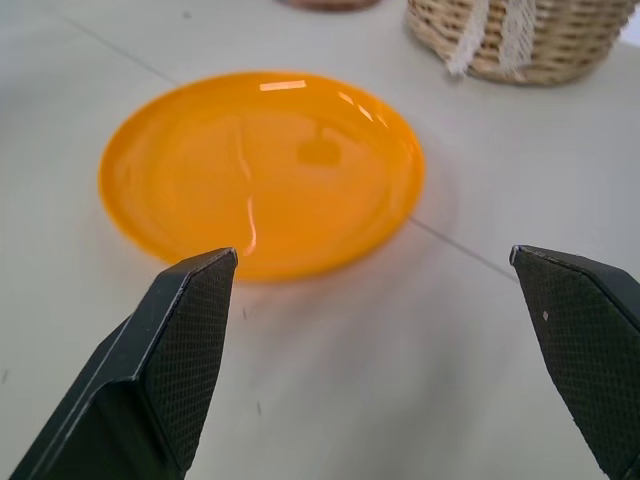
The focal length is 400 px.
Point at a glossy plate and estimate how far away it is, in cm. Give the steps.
Location: (250, 179)
Edges: (99, 176), (424, 176)
Apparent size = 424 − 99 = 325 px
Real size ≈ 20.5 cm
Depth = focal length × real size ÷ apparent size = 400 × 20.5 ÷ 325 = 25.2 cm
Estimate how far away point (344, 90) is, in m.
0.314
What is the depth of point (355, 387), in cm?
17.5
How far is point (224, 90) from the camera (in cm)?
31.4
